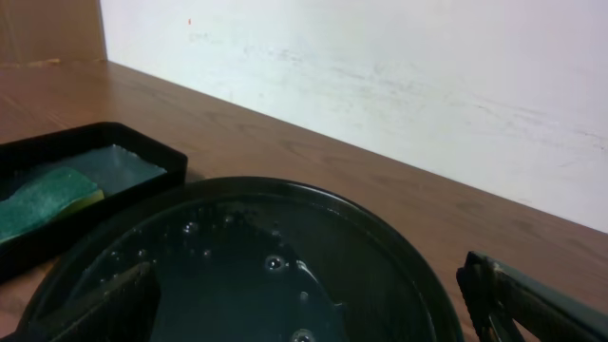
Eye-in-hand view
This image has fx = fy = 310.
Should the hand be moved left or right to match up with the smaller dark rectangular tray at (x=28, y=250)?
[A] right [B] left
[B] left
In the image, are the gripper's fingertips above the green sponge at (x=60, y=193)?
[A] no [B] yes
[A] no
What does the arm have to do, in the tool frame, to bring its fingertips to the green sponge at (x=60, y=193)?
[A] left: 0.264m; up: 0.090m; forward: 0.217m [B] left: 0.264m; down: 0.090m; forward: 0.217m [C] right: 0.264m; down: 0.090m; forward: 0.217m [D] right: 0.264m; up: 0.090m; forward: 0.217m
[B] left: 0.264m; down: 0.090m; forward: 0.217m
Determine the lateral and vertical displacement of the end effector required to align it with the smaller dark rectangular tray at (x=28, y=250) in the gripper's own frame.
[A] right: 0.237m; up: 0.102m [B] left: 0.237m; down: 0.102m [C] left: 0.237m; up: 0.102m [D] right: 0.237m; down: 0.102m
[B] left: 0.237m; down: 0.102m
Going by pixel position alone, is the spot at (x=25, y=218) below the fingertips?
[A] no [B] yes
[A] no
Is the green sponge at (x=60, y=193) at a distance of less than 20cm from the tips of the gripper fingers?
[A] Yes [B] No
[B] No
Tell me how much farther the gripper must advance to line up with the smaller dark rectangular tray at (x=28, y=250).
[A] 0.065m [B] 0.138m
[B] 0.138m
